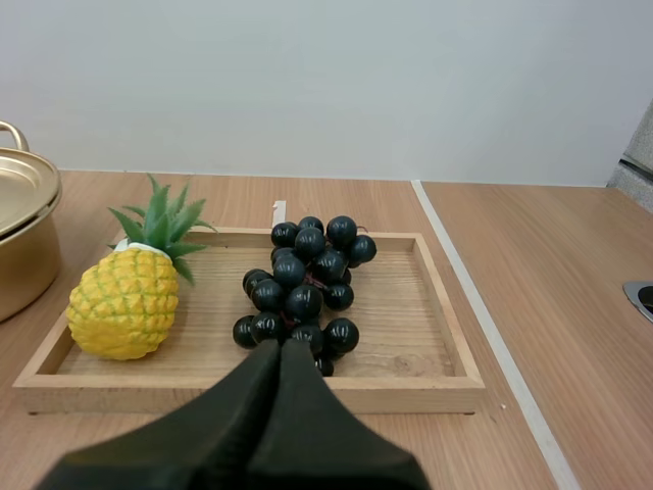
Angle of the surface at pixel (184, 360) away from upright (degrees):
89
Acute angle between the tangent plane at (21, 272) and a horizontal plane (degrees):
77
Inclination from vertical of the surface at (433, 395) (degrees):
5
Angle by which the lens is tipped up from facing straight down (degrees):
55
